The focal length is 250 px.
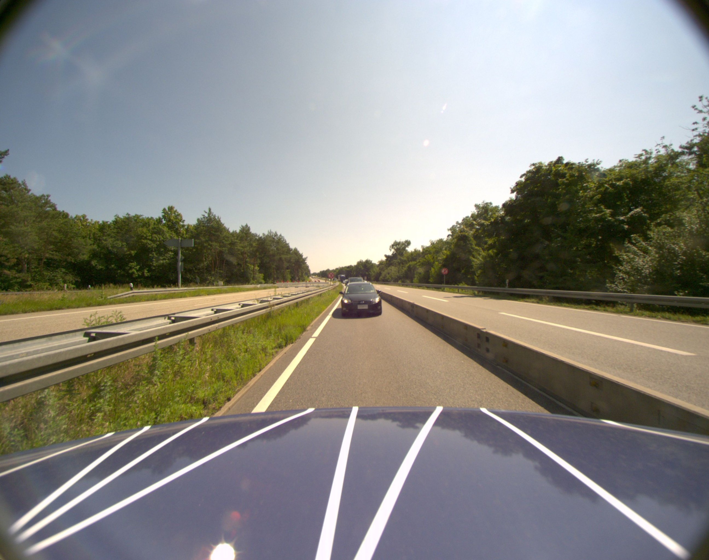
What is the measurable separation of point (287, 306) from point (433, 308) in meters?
8.07

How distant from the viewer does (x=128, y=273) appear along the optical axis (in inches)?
1638

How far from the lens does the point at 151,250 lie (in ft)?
148

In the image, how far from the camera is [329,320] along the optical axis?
34.2ft

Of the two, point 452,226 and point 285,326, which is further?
point 452,226

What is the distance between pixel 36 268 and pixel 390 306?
45453 mm

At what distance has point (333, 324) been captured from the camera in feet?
31.9

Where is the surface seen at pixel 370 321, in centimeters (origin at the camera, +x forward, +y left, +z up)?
(1004, -59, -158)

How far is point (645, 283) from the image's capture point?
1120 centimetres

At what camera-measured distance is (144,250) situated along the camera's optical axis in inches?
1750

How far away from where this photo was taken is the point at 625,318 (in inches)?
368

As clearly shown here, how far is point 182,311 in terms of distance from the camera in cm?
1166

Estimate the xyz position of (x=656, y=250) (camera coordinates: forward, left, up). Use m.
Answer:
(11.04, -13.34, 1.42)

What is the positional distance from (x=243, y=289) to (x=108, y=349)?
32.6m

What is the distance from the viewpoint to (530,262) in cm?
2165

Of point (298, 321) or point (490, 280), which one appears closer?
point (298, 321)

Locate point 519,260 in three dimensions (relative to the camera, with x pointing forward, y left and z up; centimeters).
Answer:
(2208, -1447, 197)

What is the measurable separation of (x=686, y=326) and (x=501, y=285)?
18.1m

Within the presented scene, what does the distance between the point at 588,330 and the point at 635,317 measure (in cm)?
374

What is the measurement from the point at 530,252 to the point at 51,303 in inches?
1242

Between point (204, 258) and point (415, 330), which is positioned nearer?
point (415, 330)

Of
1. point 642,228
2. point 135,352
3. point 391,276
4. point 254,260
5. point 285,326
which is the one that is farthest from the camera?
point 391,276

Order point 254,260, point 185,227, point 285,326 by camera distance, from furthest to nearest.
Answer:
point 254,260
point 185,227
point 285,326
